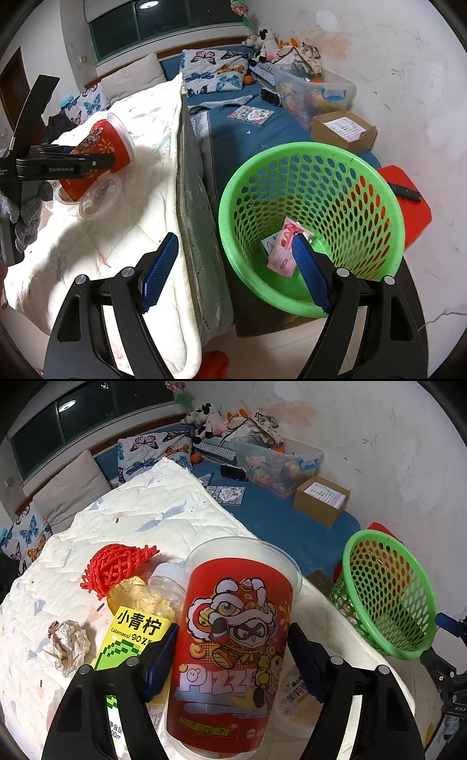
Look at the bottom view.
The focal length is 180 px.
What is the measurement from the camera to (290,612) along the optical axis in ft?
0.356

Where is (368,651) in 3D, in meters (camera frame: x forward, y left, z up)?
(0.138, -0.142, -0.076)

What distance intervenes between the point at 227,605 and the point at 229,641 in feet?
0.058

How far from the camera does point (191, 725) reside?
0.209 feet

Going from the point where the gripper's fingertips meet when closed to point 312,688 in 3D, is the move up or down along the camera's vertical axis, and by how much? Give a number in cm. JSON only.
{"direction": "down", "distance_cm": 1.8}

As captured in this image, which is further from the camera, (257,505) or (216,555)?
(257,505)

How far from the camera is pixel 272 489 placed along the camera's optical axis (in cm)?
80.9

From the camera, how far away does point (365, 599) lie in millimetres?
412

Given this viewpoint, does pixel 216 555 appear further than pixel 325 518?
No

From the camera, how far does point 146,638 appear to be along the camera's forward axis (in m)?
0.104

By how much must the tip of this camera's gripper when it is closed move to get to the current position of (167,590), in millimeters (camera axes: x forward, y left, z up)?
(4, 51, 26)

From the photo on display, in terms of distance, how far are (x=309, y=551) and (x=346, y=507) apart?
452 millimetres

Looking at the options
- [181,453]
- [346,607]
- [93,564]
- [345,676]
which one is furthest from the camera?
[181,453]

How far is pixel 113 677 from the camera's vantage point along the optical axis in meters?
0.063

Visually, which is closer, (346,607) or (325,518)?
(346,607)

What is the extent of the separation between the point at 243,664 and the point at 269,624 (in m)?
0.025

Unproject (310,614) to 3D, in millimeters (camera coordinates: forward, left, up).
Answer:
(166, -77, -35)

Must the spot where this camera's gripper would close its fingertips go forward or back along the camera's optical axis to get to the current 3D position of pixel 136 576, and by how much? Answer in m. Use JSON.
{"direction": "forward", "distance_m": 0.034}

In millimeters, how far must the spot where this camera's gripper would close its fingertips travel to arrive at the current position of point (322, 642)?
92

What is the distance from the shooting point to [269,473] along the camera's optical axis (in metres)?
0.744

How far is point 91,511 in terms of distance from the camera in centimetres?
29.5

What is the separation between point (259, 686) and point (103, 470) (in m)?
1.567

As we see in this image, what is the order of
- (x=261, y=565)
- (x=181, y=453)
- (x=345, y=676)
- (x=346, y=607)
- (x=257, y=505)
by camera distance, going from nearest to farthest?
(x=345, y=676)
(x=261, y=565)
(x=346, y=607)
(x=257, y=505)
(x=181, y=453)

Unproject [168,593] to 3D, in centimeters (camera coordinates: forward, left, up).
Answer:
(13.4, 5.0, -1.1)

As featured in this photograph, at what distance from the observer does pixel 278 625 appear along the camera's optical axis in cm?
9.4

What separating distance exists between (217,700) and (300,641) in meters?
0.055

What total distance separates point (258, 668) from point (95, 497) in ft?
4.712
